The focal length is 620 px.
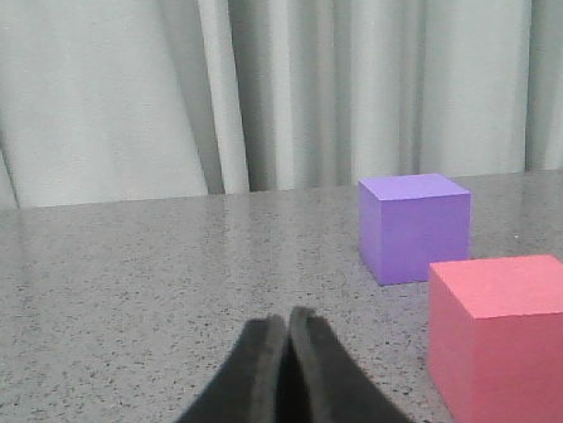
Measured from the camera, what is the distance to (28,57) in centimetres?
61.1

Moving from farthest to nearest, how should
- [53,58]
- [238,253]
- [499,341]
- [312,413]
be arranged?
[53,58] > [238,253] > [499,341] > [312,413]

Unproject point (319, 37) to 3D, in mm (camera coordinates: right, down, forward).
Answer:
(40, -184, 655)

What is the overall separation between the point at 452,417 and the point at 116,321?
21.0 centimetres

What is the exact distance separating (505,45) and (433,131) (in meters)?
0.114

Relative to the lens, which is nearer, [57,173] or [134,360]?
[134,360]

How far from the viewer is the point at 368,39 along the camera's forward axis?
63.4 cm

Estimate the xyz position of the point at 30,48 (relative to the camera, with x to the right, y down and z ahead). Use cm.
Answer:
(-24.4, -15.9, 60.8)

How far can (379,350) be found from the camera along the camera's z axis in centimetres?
33.2

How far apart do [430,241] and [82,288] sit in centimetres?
24.2

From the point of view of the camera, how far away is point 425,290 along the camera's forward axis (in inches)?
15.82

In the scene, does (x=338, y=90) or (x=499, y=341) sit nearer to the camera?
(x=499, y=341)

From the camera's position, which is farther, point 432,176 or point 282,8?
point 282,8

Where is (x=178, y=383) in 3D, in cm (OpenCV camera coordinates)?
(-5.2, 8.7, 31.1)

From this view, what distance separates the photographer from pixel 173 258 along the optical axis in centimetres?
48.4

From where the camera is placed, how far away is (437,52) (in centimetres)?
66.5

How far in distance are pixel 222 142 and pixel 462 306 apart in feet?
1.440

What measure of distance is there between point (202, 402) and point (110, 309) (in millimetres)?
337

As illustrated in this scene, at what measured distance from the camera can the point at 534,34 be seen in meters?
0.663

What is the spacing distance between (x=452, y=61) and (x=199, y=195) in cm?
30.6

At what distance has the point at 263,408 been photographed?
0.080 metres

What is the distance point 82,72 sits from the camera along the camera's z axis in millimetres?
617

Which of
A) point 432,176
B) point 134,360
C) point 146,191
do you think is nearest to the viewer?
point 134,360
